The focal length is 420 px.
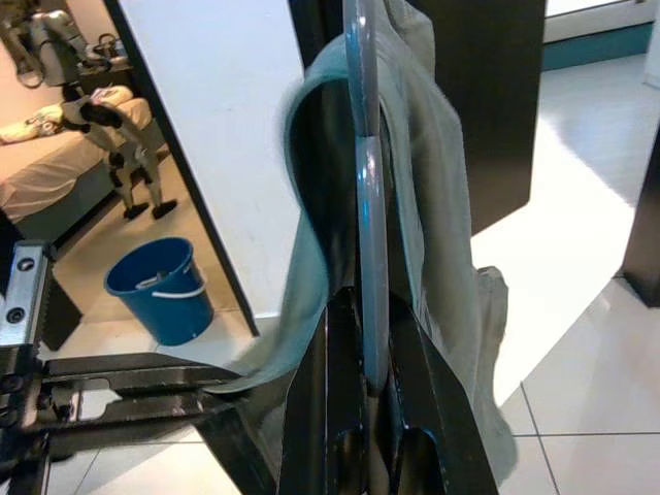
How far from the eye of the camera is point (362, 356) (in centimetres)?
7.3

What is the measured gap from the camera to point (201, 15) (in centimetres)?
82.8

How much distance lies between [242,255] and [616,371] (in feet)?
3.142

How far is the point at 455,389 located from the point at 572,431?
1019 millimetres

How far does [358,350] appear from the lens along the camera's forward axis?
74 mm

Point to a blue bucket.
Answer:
(163, 290)

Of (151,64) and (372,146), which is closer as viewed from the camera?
(372,146)

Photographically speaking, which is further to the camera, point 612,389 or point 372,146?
point 612,389

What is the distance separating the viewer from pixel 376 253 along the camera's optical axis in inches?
2.95

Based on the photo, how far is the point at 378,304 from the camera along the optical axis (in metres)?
0.074

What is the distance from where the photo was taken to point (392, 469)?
0.070 metres

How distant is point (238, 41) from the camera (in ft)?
2.776

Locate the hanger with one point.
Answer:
(363,186)

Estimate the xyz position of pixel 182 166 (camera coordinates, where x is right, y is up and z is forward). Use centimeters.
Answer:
(-36.7, 18.1, 102.4)

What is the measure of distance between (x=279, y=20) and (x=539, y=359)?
99.0 centimetres

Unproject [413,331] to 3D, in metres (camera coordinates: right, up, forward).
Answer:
(0.016, -0.018, 0.079)

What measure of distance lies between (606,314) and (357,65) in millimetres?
1278

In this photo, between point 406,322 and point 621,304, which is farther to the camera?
point 621,304

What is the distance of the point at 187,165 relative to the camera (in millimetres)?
1017
